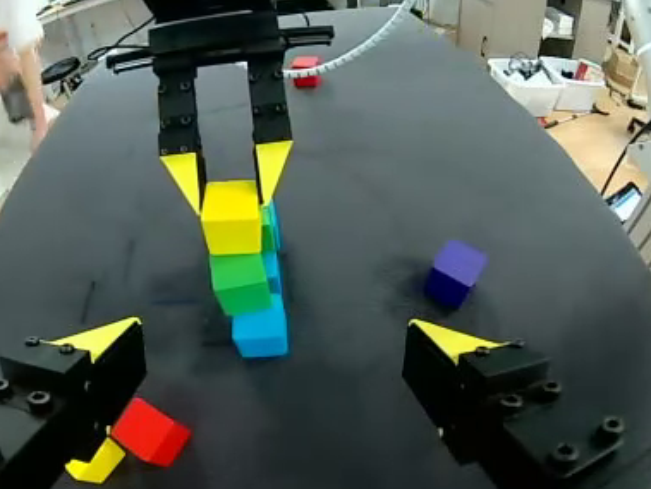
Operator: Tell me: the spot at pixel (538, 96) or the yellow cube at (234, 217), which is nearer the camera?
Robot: the yellow cube at (234, 217)
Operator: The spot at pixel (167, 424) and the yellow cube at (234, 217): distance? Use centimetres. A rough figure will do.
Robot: around 12 cm
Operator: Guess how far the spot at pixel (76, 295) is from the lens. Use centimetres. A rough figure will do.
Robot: around 25 cm
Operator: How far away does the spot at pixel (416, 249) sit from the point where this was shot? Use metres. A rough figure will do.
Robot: around 0.28 m
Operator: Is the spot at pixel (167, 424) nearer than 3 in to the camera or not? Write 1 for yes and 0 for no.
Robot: 0
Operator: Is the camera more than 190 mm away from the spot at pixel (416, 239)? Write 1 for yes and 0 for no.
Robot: 1
